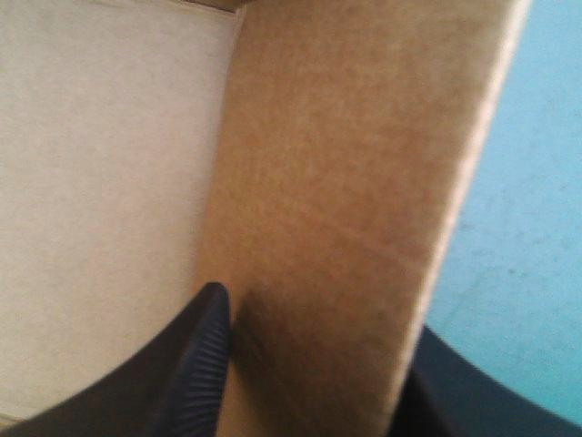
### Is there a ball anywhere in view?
No, there is no ball in view.

### Say how much deeper the point at x=294, y=340 sits than the point at x=411, y=208. Roughly is fine. Reply in plain English.
It's 3 cm deeper.

### Along the viewing direction, how far away is the tray floor @ x=101, y=182? Roughly is fine. Reply in plain English.
The tray floor @ x=101, y=182 sits about 18 cm away.

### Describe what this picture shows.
Dark gripper fingers sit on either side of the wall of a brown cardboard box, with a blue surface visible on the right.

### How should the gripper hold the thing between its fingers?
Gently, to avoid crushing it

### Which is further into the scene, the point at x=531, y=89 or the point at x=205, y=412? Reply in plain English.
Probably the point at x=531, y=89.

